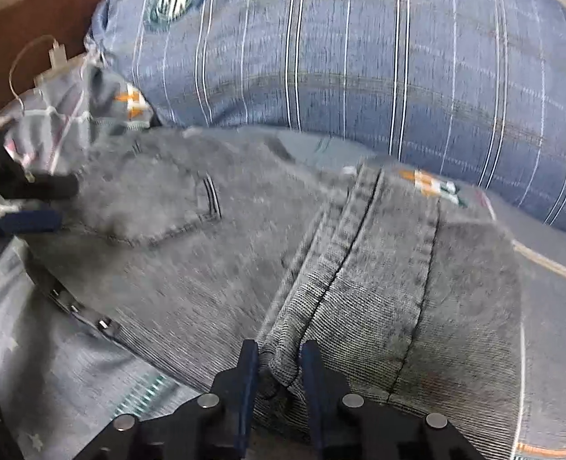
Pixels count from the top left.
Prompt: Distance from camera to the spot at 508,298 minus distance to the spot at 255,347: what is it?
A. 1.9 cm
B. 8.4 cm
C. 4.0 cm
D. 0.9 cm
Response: C

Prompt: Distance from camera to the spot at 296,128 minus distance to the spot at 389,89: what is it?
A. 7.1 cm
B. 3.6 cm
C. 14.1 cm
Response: A

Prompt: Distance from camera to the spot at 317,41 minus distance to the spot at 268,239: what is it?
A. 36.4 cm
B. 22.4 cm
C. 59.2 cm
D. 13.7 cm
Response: D

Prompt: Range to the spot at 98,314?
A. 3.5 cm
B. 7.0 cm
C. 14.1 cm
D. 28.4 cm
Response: C

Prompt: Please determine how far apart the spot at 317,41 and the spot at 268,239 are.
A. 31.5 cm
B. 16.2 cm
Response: A

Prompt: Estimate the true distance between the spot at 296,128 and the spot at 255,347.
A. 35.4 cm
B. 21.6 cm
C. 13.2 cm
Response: A

